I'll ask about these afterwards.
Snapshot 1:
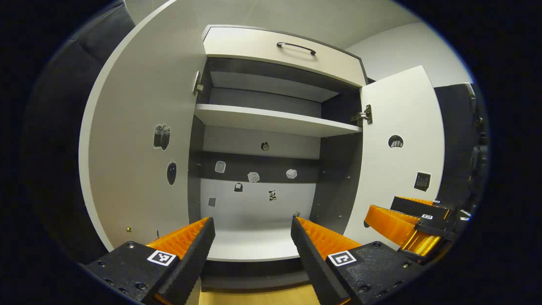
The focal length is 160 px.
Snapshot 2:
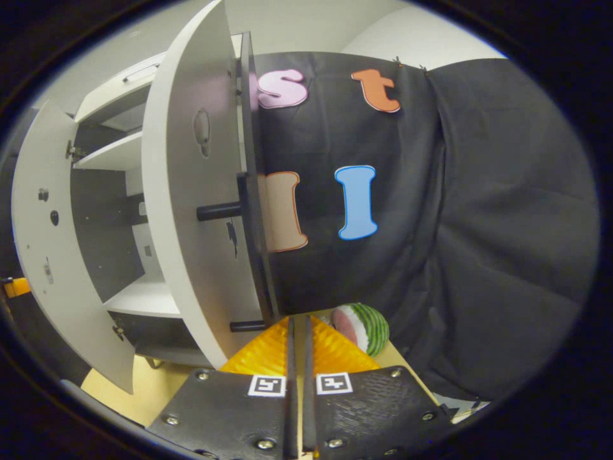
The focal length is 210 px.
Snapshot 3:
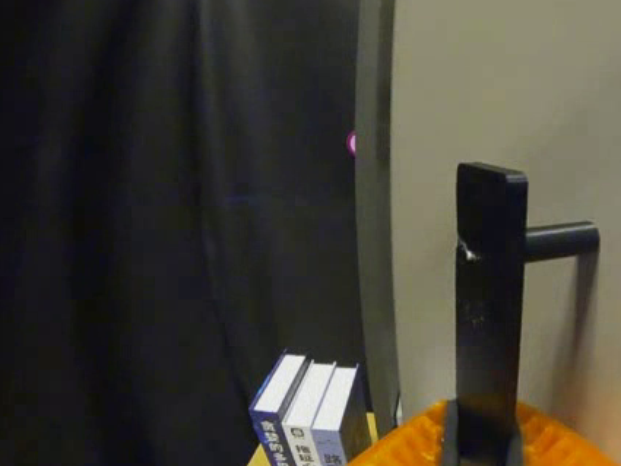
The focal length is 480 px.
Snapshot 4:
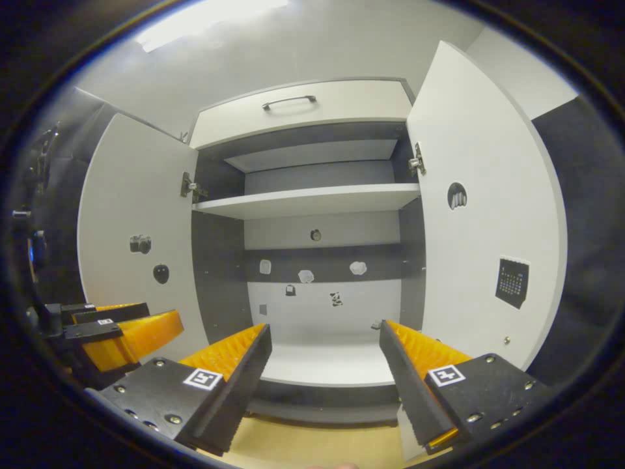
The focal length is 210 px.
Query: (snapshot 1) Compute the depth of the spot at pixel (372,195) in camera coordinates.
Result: 32.9 cm
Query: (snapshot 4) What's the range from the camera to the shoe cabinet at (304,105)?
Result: 35.6 cm
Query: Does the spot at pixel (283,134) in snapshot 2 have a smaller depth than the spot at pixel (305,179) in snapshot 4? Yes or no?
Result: yes
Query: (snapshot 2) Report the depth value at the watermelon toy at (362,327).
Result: 40.1 cm
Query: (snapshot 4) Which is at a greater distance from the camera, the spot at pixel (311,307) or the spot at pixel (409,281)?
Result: the spot at pixel (311,307)
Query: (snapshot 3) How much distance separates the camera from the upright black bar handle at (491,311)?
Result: 9.9 cm
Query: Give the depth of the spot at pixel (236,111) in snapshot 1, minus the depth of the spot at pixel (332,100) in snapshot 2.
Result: -20.0 cm
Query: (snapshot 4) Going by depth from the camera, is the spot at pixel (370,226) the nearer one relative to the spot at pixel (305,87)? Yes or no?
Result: no
